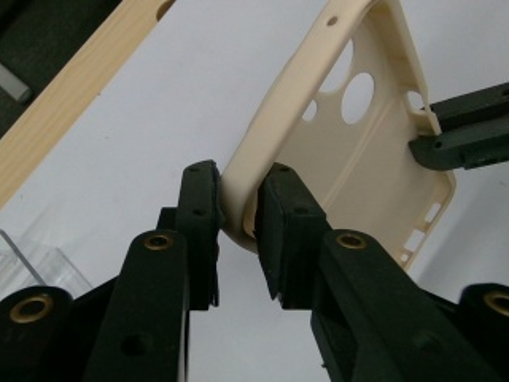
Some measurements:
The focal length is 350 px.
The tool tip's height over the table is 0.19m.
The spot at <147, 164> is 0.00m above the table.
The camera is 0.30m above the table.
